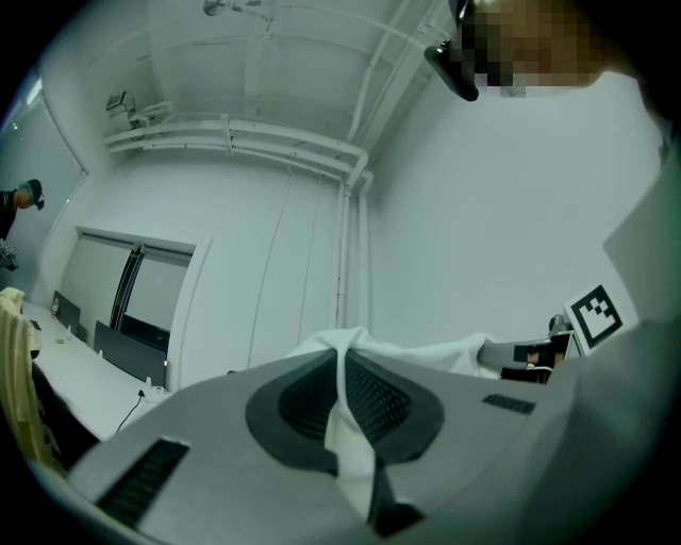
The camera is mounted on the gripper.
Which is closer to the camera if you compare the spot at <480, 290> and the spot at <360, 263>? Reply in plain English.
The spot at <480, 290> is the nearer one.

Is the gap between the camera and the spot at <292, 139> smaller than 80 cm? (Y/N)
N

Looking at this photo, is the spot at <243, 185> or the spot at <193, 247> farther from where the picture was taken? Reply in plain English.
The spot at <243, 185> is more distant.

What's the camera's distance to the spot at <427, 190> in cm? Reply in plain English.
The camera is 102.9 cm from the spot at <427, 190>.

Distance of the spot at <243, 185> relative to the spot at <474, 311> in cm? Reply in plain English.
192.9 cm

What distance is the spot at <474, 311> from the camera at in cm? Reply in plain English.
The spot at <474, 311> sits about 62.8 cm away.

